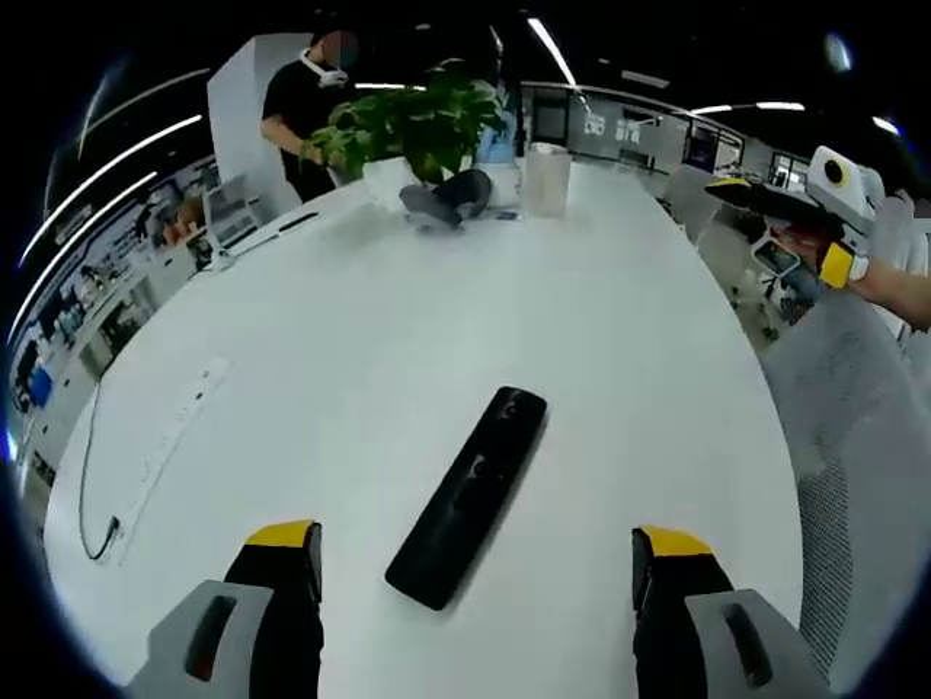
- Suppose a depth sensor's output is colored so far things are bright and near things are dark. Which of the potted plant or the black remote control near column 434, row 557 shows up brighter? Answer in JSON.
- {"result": "the potted plant"}
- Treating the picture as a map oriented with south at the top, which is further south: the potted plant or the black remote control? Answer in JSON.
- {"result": "the potted plant"}
